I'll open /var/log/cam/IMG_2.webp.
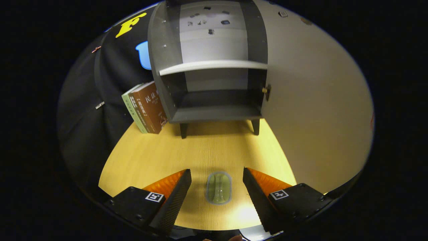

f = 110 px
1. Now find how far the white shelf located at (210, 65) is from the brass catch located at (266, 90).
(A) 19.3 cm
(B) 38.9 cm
A
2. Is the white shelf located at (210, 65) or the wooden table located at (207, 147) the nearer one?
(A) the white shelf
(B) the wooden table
A
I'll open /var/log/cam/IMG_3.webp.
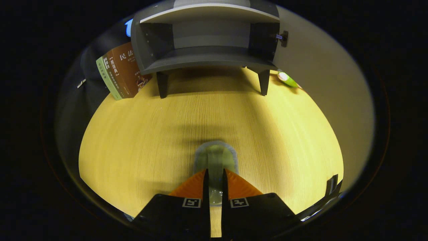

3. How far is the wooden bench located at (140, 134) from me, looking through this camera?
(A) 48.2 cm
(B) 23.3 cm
B
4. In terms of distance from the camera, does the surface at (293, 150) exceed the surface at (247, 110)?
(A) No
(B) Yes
A
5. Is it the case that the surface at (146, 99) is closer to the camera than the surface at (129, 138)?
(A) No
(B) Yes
A
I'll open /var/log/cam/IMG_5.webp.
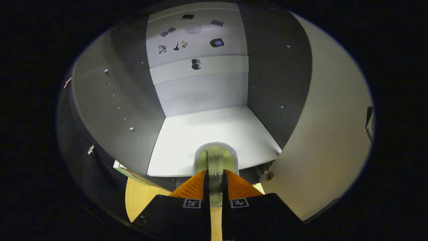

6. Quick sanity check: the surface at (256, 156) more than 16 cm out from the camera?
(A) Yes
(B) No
A
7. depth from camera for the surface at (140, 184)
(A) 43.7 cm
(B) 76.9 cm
A
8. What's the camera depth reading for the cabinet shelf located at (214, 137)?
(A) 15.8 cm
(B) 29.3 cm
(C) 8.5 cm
B
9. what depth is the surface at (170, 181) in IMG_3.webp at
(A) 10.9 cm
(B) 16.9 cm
B
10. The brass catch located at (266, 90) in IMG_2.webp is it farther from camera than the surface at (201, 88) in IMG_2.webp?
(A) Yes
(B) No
B
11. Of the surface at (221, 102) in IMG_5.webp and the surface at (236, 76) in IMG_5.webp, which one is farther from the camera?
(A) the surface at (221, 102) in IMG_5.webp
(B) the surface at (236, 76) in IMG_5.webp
A
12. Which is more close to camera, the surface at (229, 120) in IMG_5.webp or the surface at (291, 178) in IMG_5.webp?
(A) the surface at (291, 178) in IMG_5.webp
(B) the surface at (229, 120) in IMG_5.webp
A
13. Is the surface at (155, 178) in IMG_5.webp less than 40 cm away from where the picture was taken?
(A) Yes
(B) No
A
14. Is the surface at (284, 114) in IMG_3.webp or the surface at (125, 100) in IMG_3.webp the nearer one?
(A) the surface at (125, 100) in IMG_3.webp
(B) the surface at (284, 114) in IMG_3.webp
B
